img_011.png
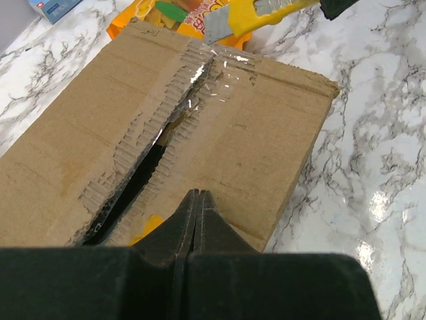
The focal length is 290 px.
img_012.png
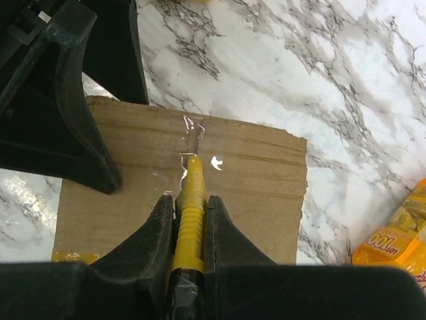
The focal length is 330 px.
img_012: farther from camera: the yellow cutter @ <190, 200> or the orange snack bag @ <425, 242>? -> That's the orange snack bag.
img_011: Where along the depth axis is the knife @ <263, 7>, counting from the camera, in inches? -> Looks like 6.9 inches.
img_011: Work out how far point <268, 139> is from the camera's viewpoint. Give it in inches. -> 6.2 inches, roughly.
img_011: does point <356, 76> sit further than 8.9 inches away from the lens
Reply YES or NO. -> YES
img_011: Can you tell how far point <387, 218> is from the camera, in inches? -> It's roughly 11.9 inches from the lens.
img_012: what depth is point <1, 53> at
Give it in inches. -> It's 5.6 inches away.
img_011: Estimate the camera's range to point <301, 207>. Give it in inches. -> 12.5 inches or so.
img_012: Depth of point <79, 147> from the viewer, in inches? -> Depth: 6.5 inches.
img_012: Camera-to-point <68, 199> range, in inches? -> The camera is 8.0 inches from point <68, 199>.
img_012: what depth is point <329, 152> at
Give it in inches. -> Depth: 16.7 inches.
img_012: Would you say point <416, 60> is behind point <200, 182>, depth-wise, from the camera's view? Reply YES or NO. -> YES
